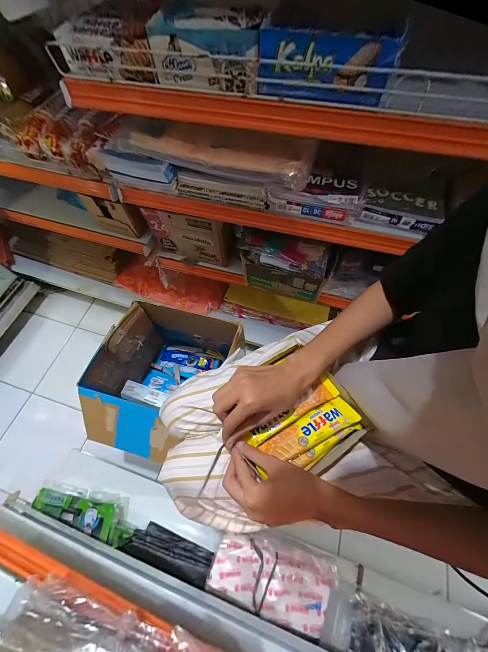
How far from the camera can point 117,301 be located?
1.029 m

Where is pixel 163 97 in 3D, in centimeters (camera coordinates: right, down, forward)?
(-13.3, -37.8, 40.9)

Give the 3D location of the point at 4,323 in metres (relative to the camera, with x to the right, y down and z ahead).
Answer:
(-0.996, -0.011, 1.031)

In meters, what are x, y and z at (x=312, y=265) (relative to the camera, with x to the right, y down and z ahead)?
(0.172, -0.151, 0.624)

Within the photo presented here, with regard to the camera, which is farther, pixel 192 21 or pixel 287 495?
pixel 192 21

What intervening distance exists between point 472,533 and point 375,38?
0.563m

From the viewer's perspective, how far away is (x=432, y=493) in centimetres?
33.6

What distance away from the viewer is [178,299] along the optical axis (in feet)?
3.284

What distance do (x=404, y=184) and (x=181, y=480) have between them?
2.406 ft

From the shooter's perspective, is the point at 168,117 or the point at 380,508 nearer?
the point at 380,508

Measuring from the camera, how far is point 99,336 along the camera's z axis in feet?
3.520

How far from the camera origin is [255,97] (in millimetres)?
374

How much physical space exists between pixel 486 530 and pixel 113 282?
1175 millimetres

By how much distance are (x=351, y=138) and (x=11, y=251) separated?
1.428m

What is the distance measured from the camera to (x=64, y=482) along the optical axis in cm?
70.4

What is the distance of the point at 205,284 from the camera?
3.178 feet

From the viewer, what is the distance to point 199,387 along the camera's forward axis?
430mm

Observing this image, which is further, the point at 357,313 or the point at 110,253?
the point at 110,253

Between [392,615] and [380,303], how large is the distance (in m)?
0.726

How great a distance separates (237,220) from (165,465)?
512mm

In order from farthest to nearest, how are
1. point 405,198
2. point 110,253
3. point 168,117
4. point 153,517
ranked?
point 110,253, point 153,517, point 405,198, point 168,117

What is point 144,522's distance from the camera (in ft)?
2.229

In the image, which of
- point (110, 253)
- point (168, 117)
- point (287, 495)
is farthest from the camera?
point (110, 253)
